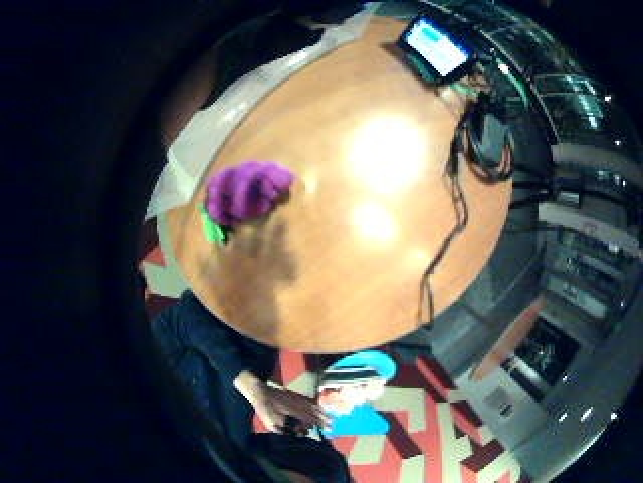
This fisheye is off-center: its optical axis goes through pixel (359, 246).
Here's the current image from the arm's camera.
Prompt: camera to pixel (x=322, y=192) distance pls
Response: approximately 19.2 cm

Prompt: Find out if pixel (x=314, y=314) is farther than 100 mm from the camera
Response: yes

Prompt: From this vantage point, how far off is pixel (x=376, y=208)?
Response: approximately 21.2 cm

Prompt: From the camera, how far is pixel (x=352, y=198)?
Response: approximately 20.2 cm

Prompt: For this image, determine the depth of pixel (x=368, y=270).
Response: approximately 23.6 cm

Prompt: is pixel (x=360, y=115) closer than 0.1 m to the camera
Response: no

